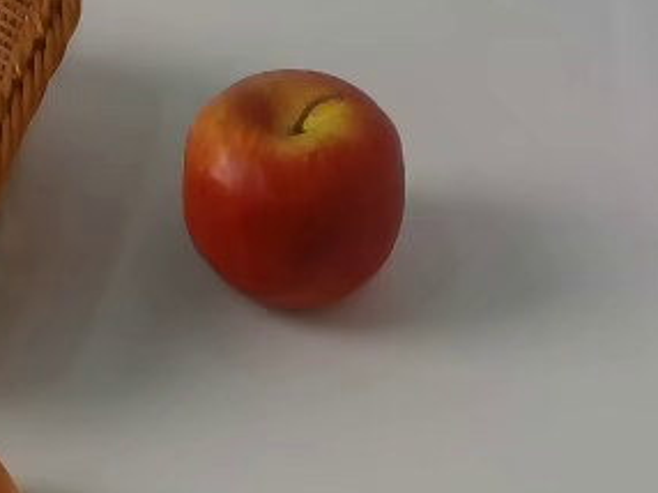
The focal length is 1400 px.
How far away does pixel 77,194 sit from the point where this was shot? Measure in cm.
Roughly 55.8 centimetres.
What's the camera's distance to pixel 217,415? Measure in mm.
Close to 479 millimetres.
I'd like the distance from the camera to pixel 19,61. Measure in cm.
Roughly 51.5 centimetres from the viewpoint.
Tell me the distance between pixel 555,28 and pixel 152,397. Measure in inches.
They're about 10.8 inches apart.
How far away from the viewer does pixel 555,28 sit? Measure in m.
The depth is 0.647 metres.
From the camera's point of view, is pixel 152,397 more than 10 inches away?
yes
